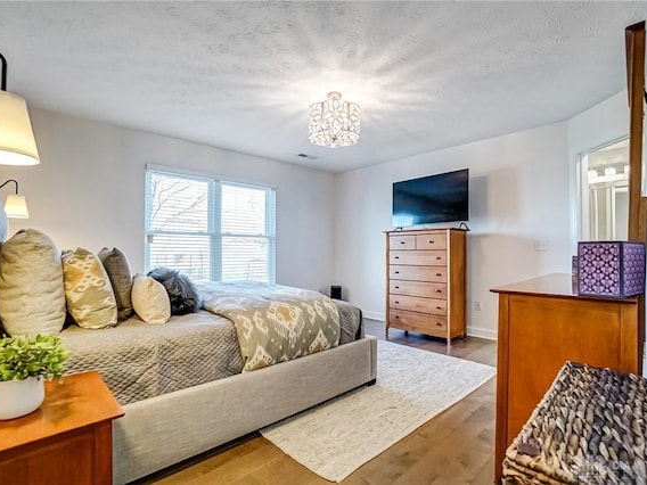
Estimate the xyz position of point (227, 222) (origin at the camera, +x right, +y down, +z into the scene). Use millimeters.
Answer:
(-1337, -278, 4660)

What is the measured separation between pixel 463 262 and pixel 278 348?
2828mm

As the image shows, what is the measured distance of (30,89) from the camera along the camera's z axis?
288 centimetres

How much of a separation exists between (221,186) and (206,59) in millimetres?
2348

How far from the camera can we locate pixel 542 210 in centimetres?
362

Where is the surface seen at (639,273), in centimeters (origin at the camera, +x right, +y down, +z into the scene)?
(130, 13, 131)

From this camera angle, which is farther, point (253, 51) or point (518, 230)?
point (518, 230)

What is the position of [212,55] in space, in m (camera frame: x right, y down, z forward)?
(-0.76, -1.30, 2.31)

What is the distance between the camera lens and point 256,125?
365 cm

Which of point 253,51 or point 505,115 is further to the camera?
point 505,115

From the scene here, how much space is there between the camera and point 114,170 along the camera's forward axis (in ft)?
12.3

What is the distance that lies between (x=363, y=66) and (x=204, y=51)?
3.64 ft

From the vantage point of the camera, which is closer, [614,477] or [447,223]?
[614,477]

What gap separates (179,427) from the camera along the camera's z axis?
5.54 ft

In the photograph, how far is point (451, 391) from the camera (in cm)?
259

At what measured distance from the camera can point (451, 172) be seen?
4.13 m

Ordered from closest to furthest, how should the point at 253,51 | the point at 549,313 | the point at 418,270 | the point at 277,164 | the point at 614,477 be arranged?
the point at 614,477
the point at 549,313
the point at 253,51
the point at 418,270
the point at 277,164

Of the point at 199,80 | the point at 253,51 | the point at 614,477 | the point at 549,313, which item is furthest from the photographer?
the point at 199,80

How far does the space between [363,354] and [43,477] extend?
6.51 ft

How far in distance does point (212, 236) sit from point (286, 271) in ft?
4.26

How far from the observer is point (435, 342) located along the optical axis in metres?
3.95

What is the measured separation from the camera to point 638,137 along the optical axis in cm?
156

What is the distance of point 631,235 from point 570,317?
1.88ft
